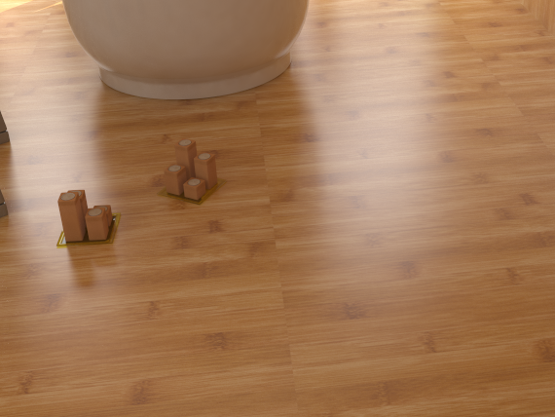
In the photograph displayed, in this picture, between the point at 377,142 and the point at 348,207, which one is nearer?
the point at 348,207

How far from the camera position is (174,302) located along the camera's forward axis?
2.00 metres

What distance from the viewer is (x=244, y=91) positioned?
116 inches

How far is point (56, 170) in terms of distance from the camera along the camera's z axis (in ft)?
8.34

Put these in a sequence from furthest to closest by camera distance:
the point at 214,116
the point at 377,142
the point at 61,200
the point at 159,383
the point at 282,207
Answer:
the point at 214,116
the point at 377,142
the point at 282,207
the point at 61,200
the point at 159,383

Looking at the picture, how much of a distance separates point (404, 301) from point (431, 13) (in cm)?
190

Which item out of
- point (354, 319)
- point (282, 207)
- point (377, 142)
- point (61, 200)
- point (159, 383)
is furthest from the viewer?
point (377, 142)

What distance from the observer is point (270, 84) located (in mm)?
2989

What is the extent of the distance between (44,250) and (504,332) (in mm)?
1136

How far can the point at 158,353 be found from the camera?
6.09ft

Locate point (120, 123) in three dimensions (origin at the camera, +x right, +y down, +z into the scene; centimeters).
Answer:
(-51, -28, 279)

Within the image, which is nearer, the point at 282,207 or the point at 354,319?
the point at 354,319

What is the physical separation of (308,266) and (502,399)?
0.59 m

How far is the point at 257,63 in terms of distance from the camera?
2.87 metres

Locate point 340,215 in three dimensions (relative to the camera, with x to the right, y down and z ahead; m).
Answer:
(0.16, 0.02, 2.26)

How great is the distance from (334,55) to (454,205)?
1.10m

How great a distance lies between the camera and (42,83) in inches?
122

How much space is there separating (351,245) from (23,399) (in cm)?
84

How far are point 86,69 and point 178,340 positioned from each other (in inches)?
62.7

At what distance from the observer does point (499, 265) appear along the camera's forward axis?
6.72ft

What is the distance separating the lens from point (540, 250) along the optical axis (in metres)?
2.09

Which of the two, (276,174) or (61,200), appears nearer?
(61,200)

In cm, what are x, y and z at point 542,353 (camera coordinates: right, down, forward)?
(55, 30, 179)
